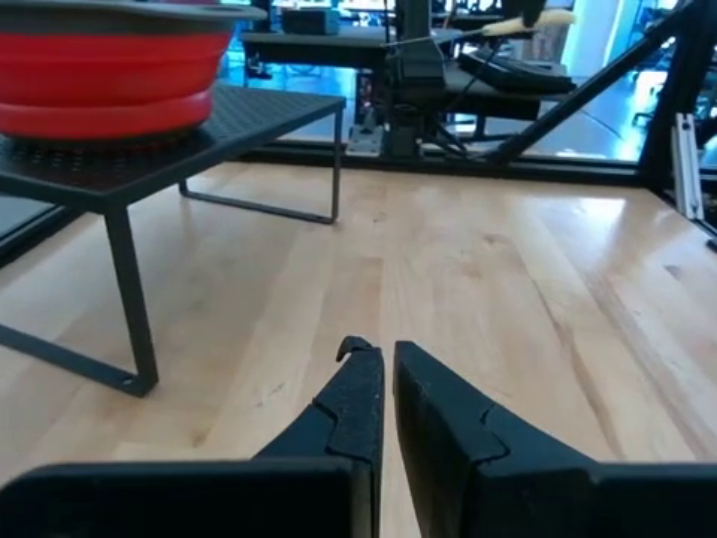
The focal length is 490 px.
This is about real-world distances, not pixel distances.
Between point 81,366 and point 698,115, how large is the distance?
0.789m

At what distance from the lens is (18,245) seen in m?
0.454

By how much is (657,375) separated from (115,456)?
1.173ft

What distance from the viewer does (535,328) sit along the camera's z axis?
0.392m

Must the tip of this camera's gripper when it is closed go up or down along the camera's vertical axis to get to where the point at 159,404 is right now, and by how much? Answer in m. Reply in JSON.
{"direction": "down", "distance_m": 0.064}

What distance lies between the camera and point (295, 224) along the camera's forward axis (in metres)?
0.546

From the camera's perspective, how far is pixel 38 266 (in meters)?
0.435

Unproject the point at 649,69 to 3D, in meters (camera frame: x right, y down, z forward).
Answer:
(0.382, -0.263, 0.651)

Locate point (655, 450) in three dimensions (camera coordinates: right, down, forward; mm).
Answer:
(173, 106, 286)

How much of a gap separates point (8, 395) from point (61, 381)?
1.21 inches

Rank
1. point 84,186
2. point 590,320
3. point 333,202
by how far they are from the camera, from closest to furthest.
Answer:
point 84,186, point 590,320, point 333,202

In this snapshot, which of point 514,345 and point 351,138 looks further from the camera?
point 351,138

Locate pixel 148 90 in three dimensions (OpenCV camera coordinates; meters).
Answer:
(-0.120, -0.102, 0.272)

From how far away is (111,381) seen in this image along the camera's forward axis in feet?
1.004

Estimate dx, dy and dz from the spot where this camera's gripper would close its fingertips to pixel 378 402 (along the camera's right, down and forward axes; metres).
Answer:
(-0.002, 0.001, -0.033)

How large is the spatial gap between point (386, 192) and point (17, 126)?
1.487ft

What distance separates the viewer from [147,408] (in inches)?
11.48

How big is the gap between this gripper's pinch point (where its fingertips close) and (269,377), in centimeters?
22.9

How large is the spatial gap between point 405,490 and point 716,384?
0.795ft

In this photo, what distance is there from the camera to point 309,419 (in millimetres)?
69

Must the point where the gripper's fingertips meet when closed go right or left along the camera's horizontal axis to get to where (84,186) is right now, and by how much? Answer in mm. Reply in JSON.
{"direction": "left", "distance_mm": 146}

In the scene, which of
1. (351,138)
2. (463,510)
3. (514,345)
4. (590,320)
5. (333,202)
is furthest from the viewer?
(351,138)

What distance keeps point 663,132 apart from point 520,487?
792 mm

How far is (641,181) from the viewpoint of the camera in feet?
2.387

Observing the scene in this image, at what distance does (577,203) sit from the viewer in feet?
2.126

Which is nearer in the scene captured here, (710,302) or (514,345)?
(514,345)

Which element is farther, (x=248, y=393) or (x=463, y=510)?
(x=248, y=393)
